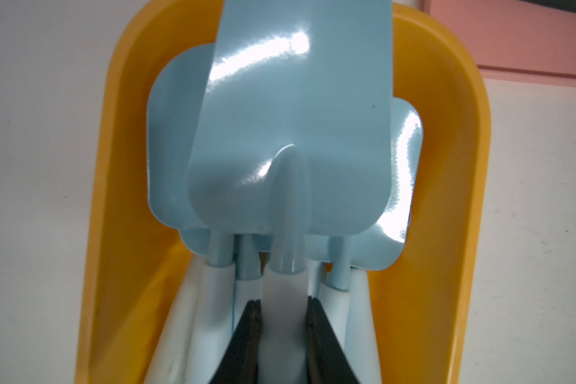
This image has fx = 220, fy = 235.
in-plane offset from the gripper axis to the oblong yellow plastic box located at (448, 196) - right 3.2 inches / up 1.4 inches
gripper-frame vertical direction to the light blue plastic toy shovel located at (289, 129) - up
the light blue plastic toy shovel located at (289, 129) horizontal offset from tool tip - right 0.1 inches
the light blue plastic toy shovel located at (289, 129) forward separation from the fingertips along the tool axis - 1.0 inches
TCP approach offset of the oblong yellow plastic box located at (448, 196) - 1.2 inches
